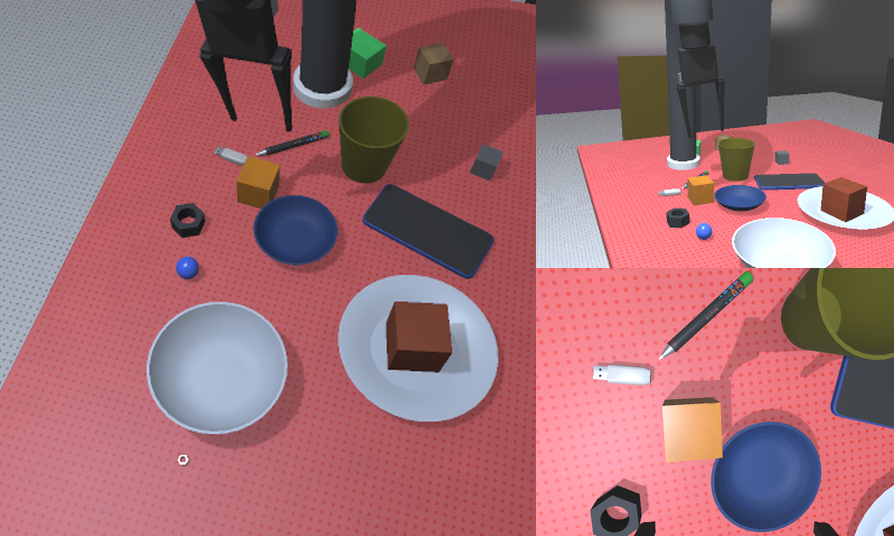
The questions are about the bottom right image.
The TCP must translate sideways to align with the plug at 623,374, by 8.5cm to the left.
The TCP must translate sideways to align with the cube at 692,429, by 2.4cm to the left.
The TCP must translate sideways to align with the bowl at 766,476, by 4.6cm to the right.
The TCP must translate sideways to align with the nut at 611,523, by 10.1cm to the left.
The TCP must translate sideways to align with the pen at 708,313, by 1.2cm to the left.
